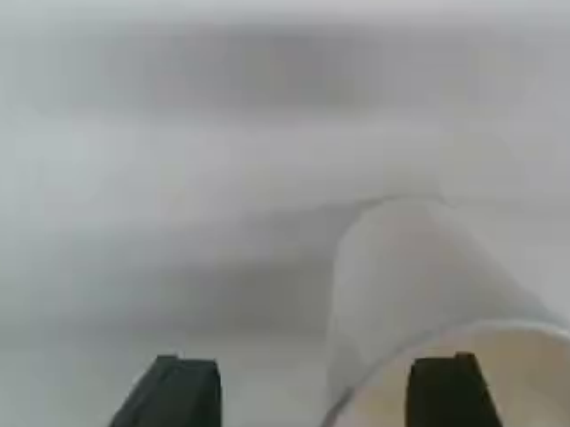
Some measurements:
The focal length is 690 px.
- What's the distance to the spot at pixel column 283, row 277 from the camera position in cm? Tell me briefly.
- Close to 24.6 cm.
- How far away from the viewer does the off-white square mat at pixel column 145, row 90 sit in cm? Tell me briefly.
- 22.2 cm from the camera.
- Now find how far the off-white square mat at pixel column 145, row 90 is from the spot at pixel column 456, row 110. Give it in cm. Tell me briefly.
- Just about 10.2 cm.
